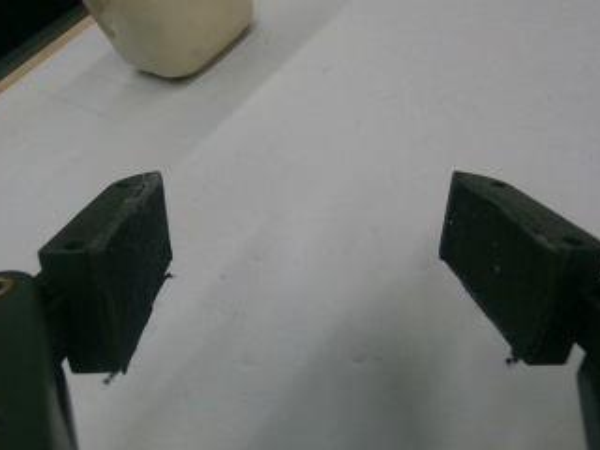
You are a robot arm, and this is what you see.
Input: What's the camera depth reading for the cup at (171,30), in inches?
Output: Its depth is about 9.0 inches.
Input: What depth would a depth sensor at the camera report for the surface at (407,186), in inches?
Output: It's roughly 6.3 inches from the lens.
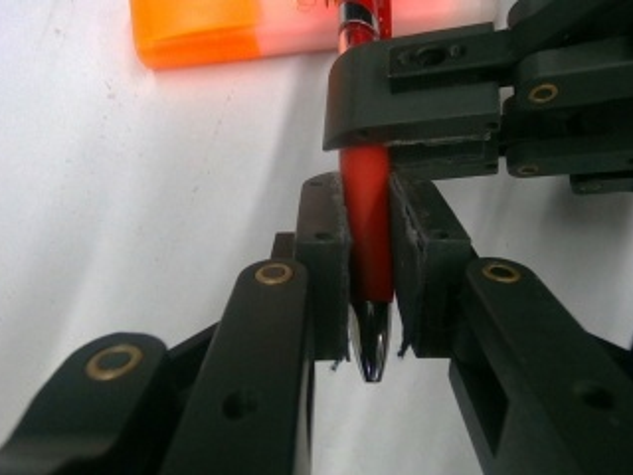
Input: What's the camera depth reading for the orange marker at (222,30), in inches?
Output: Its depth is about 5.5 inches.
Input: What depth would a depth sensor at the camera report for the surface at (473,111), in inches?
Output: It's roughly 3.3 inches from the lens.
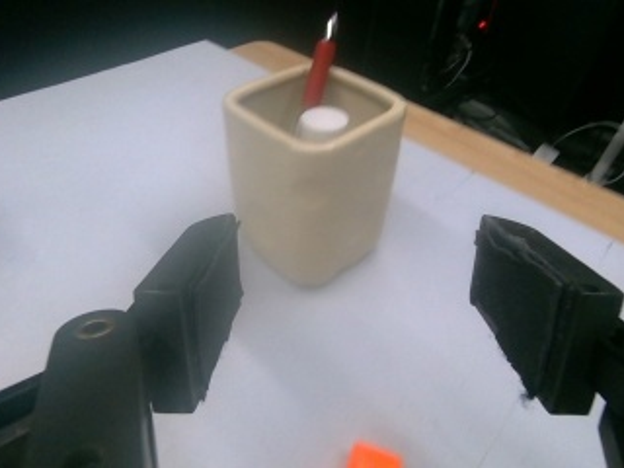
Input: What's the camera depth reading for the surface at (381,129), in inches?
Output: Its depth is about 8.5 inches.
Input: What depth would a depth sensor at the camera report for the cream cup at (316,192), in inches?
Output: It's roughly 8.3 inches from the lens.
